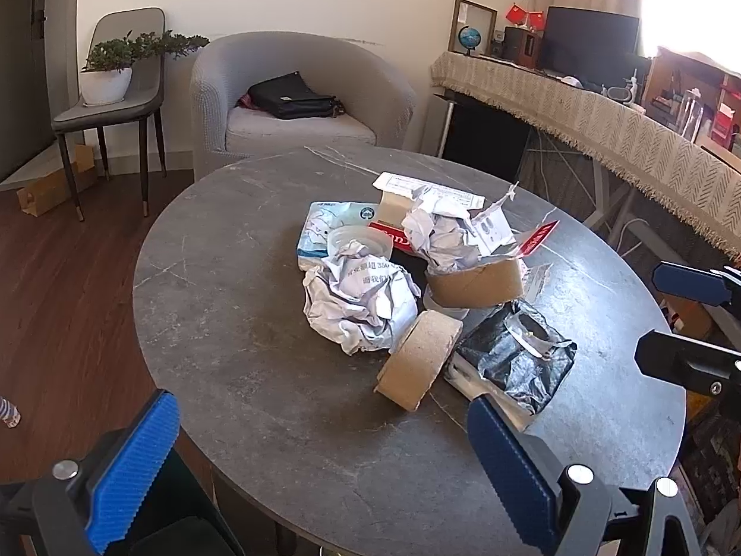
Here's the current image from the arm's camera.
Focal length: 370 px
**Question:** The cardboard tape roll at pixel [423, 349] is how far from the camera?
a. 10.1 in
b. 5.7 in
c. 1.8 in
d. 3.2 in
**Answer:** b

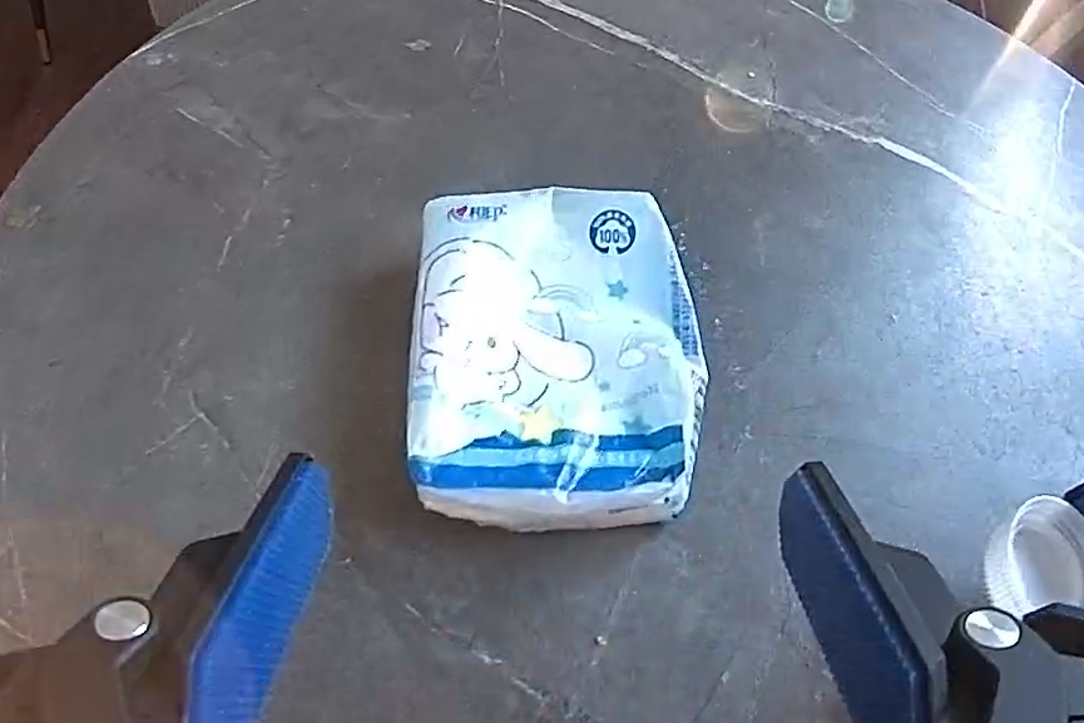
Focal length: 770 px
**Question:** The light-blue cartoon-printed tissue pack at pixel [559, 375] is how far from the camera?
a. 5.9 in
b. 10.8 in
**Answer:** a

